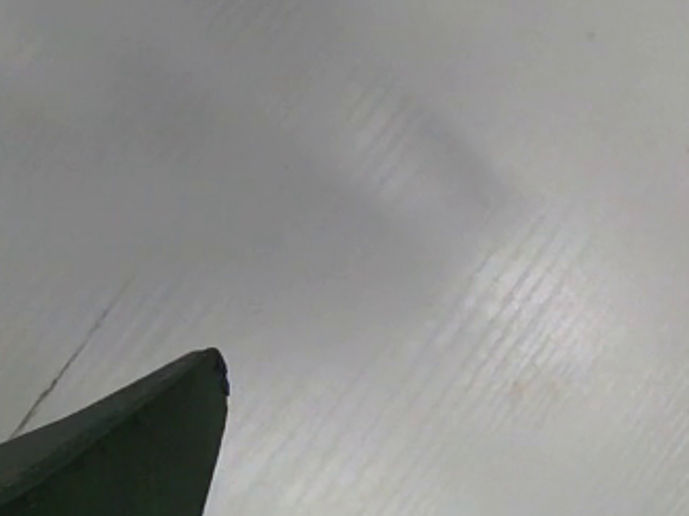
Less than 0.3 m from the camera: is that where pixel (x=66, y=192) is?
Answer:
Yes
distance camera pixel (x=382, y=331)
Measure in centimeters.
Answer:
I'd say 23.1 cm.
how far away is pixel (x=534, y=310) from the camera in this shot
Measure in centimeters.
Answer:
I'd estimate 23.3 cm.
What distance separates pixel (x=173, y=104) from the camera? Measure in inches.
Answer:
Its depth is about 8.4 in.
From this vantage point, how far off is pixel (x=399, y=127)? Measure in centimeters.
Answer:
22.0 cm, roughly.
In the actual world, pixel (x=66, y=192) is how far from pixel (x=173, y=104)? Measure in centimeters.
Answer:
That's roughly 3.4 cm.
